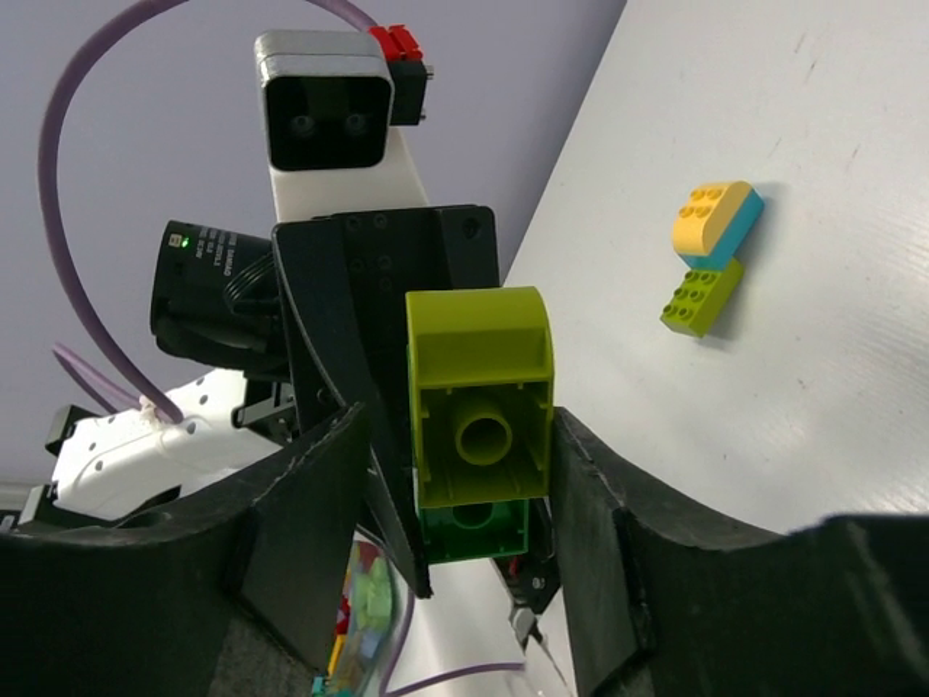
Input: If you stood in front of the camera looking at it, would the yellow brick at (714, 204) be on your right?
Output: no
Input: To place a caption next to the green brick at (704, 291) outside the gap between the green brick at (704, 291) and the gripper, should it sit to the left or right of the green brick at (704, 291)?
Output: right
